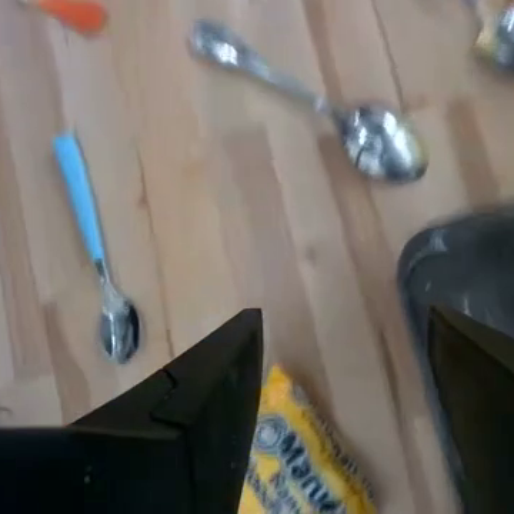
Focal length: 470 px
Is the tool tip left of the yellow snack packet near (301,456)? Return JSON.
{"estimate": false}
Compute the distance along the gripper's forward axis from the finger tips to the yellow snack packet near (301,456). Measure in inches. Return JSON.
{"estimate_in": 4.1}
